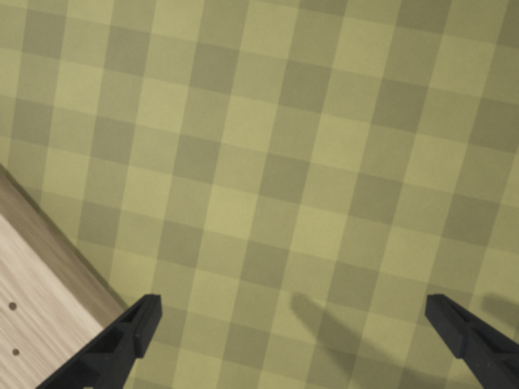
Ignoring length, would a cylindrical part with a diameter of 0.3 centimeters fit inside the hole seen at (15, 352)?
yes
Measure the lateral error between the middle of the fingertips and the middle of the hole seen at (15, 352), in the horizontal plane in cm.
15.2 centimeters
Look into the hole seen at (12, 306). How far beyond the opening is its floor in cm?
0.3 centimeters
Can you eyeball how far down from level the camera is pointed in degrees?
81 degrees
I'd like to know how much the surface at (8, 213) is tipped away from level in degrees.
90 degrees
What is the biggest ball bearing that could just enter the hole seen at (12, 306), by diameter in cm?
0.5 centimeters
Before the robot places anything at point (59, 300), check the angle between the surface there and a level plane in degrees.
0 degrees
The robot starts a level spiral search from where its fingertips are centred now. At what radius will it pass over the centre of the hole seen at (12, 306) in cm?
14.5 centimeters
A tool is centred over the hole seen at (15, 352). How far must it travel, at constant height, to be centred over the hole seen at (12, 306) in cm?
2.5 centimeters
